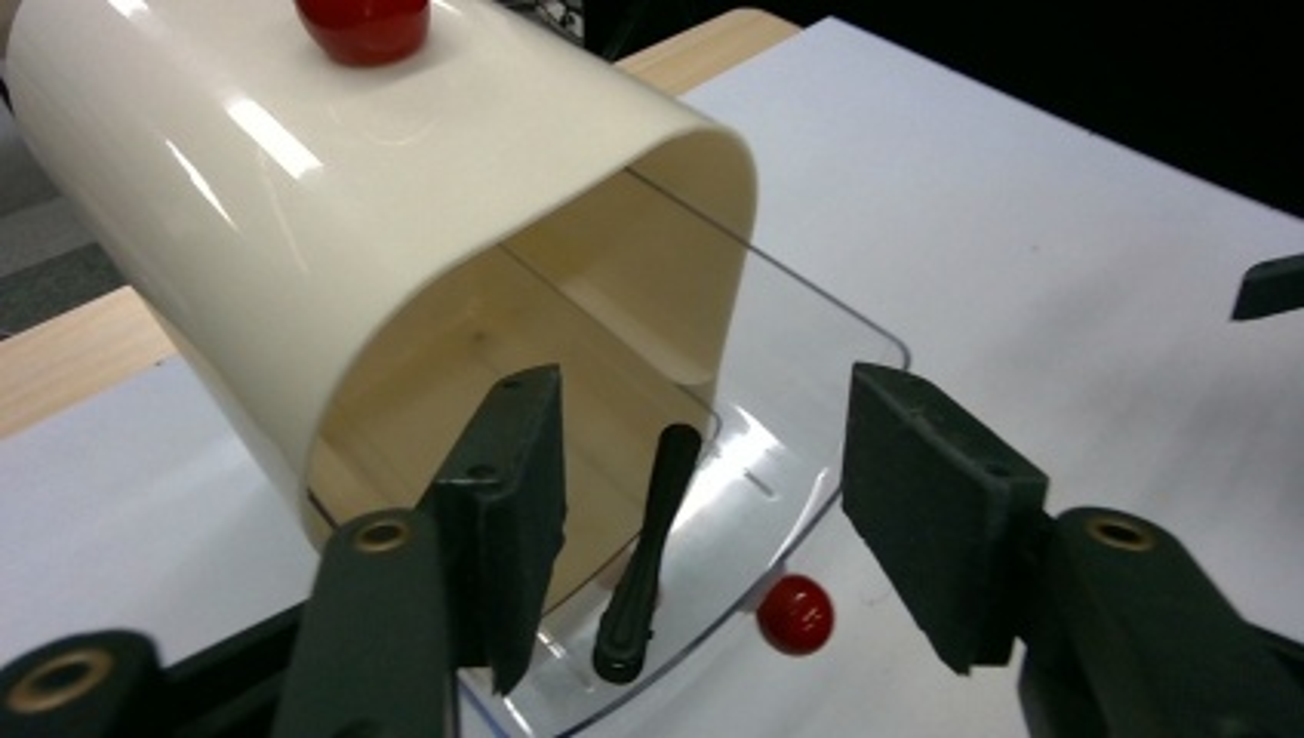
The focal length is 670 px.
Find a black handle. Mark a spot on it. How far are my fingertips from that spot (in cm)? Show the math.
Where the fingertips would meet: at (709, 413), depth ≈ 11.4 cm
Black handle: at (647, 561), depth ≈ 17.8 cm
Forward = object depth − fingertip depth = 17.8 − 11.4 = 6.4 cm
Right of the fingertips ≈ -1.1 cm
Down from the fingertips ≈ 4.4 cm
Total distance = √(forward² + right² + down²) = √(6.4² + (-1.1)² + 4.4²) = 7.8 cm
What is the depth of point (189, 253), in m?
0.12
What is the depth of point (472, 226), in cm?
10.8
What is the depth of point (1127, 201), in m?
0.46
